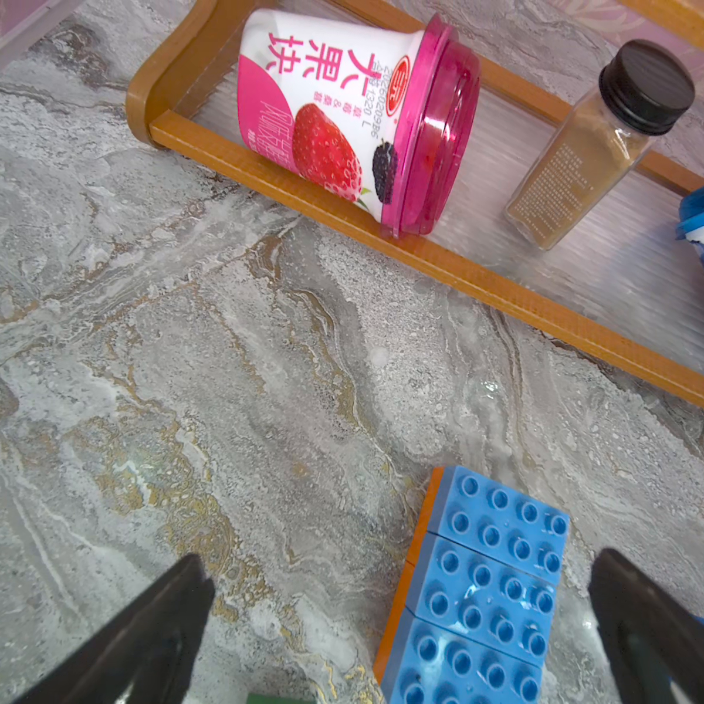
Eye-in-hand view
Measure the blue slab near (470,595) for me, longest side.
Approximately 6.7 centimeters.
To grasp the spice bottle near (642,94), what opening width is needed?
Around 4.1 centimeters across.
I'm curious how long the blue block near (486,517) is.
It measures roughly 6.6 centimeters.
